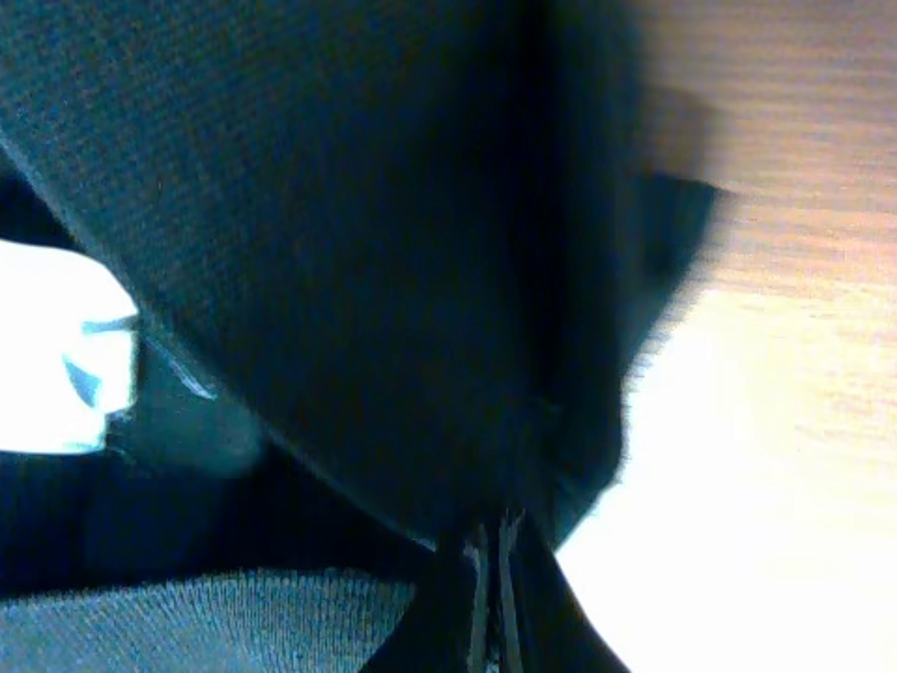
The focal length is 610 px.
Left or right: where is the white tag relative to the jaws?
Left.
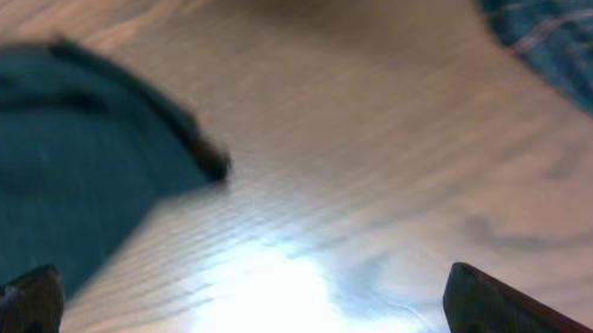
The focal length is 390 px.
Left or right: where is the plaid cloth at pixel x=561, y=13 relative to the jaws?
Right.
